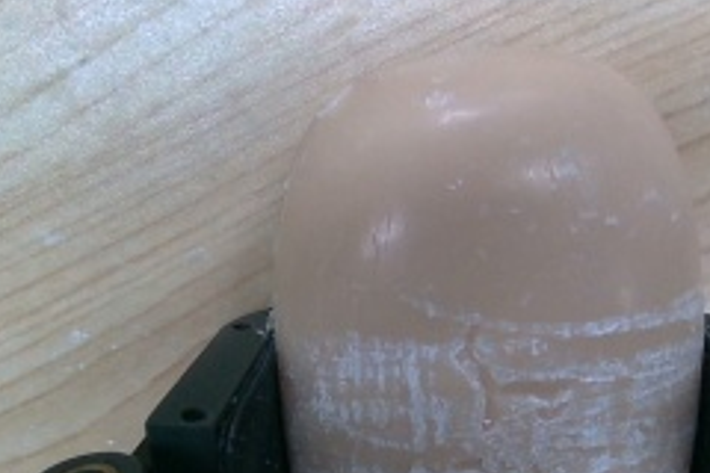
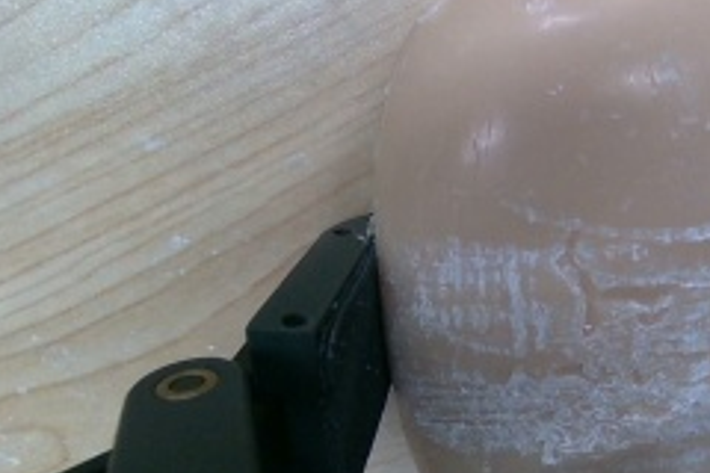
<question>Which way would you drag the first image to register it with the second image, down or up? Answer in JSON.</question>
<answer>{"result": "up"}</answer>
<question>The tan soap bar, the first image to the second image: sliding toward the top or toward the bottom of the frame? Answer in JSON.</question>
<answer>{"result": "toward the top"}</answer>
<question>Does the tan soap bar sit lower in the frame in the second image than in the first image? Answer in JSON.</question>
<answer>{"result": "no"}</answer>
